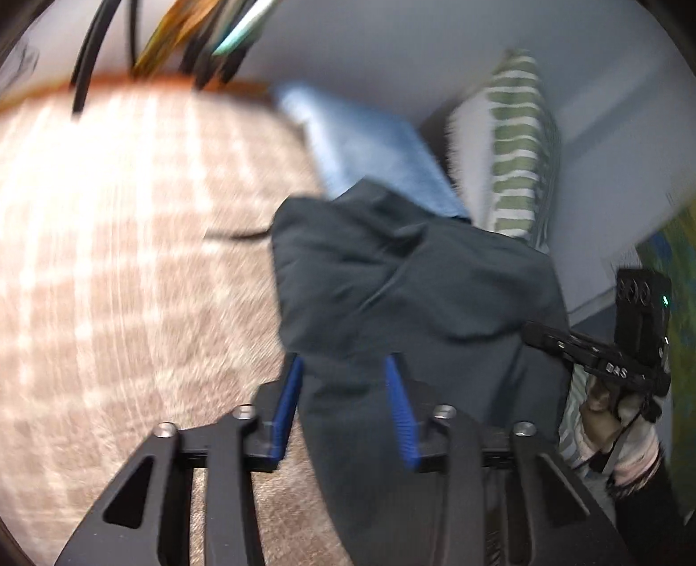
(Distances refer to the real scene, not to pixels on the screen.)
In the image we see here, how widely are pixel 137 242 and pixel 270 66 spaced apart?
0.380 m

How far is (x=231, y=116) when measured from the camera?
0.269 meters

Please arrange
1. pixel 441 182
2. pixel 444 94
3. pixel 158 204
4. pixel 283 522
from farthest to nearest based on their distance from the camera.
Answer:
pixel 444 94, pixel 441 182, pixel 158 204, pixel 283 522

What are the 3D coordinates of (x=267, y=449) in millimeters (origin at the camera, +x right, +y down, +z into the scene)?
(-22, 45, 62)

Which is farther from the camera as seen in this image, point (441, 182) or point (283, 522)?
point (441, 182)

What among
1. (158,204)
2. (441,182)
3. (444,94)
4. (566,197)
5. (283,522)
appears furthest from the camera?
(566,197)

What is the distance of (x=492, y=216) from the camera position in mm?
543

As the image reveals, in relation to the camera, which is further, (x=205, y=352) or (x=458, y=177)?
(x=458, y=177)

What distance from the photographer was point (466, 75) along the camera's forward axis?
467 millimetres

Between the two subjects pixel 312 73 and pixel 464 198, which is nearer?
pixel 312 73

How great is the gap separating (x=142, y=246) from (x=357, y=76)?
1.599 feet

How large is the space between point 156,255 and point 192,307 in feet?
0.157

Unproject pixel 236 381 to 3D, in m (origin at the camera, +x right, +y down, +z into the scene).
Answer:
(-0.069, 0.060, 0.150)

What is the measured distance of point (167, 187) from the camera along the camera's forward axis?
7.18 inches

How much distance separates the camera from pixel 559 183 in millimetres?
822

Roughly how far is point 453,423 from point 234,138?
1.027 feet

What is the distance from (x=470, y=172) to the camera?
53.4 centimetres

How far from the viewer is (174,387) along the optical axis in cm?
12.7

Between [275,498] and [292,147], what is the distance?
0.335m

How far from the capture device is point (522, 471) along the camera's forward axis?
47mm

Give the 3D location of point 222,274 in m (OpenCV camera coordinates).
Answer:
(-0.088, -0.006, 0.179)

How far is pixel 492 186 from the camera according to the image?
0.529 meters
